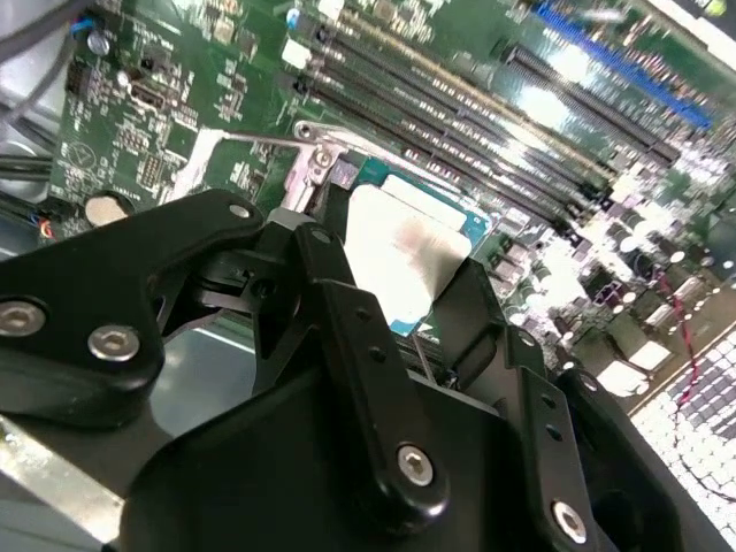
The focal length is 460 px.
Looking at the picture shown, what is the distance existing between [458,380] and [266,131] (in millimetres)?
135

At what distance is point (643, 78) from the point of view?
0.18 metres

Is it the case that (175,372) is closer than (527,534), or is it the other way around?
(527,534)

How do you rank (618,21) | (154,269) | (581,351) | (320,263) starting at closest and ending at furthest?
1. (154,269)
2. (320,263)
3. (618,21)
4. (581,351)

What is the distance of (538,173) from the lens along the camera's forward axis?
8.13 inches

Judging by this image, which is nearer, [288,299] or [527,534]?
[527,534]

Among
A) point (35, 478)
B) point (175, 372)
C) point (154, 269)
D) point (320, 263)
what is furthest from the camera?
point (175, 372)

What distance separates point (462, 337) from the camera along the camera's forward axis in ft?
0.46

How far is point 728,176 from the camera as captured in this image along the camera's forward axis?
209mm

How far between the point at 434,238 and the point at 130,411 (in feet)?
0.35

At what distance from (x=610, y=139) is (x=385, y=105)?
0.10m

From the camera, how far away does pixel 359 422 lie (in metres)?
0.07

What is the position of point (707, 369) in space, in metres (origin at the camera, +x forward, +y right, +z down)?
(0.212, 0.160, 0.046)

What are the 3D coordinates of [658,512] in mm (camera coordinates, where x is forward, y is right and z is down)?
(85, 55, 45)

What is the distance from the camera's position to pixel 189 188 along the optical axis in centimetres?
15.8

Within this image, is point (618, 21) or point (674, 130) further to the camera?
point (674, 130)

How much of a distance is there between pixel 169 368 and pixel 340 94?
15.0cm

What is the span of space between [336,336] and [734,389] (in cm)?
20.8

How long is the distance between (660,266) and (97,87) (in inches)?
10.92

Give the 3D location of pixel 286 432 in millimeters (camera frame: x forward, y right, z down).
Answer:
(68, -12, 24)

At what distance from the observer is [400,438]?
6.6 centimetres

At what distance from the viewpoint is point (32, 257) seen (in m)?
0.07

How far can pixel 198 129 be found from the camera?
20.0 cm
